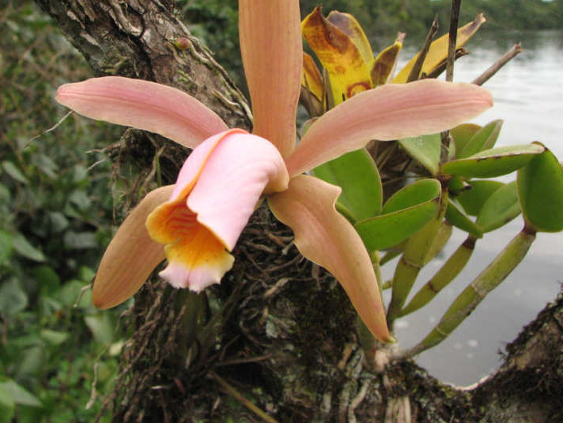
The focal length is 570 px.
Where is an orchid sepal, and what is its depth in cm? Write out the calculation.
Pixel: (332, 245)
Edges: (289, 182), (390, 336)
Span in pixels = sqrt((390 - 289)^2 + (336 - 182)^2) = 184 px
Real span ≈ 4.2 cm
Depth = focal length * real span / span in pixels = 570 * 4.2 / 184 = 13.0 cm
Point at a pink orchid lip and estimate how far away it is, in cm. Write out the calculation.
Pixel: (229, 182)
Edges: (196, 217), (267, 140)
Span in pixels = sqrt((267 - 196)^2 + (217 - 140)^2) = 105 px
Real span ≈ 2.1 cm
Depth = focal length * real span / span in pixels = 570 * 2.1 / 105 = 11.4 cm
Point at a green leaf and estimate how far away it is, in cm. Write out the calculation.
Pixel: (493, 161)
Edges: (442, 172), (542, 150)
Span in pixels = sqrt((542 - 442)^2 + (172 - 150)^2) = 102 px
Real span ≈ 2.6 cm
Depth = focal length * real span / span in pixels = 570 * 2.6 / 102 = 14.5 cm
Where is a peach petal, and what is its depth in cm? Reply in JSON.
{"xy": [270, 33], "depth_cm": 14.1}
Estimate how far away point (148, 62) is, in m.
0.187
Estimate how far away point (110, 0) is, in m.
0.178
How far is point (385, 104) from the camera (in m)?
0.131
